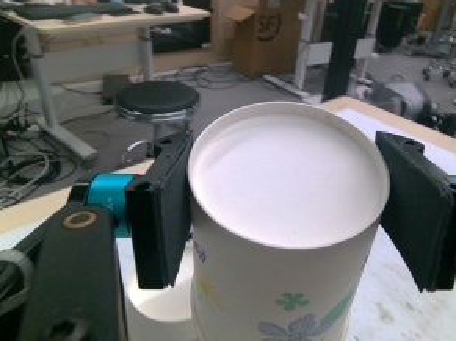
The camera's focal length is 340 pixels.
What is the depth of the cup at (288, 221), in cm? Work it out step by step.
True span: about 4.6 cm
Edge pixels: (191, 221), (378, 221)
Span in pixels = 378 - 191 = 187 px
Depth = focal length * true span / span in pixels = 340 * 4.6 / 187 = 8.4 cm
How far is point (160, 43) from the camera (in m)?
2.737
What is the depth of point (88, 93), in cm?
224.1
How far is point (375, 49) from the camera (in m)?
3.705
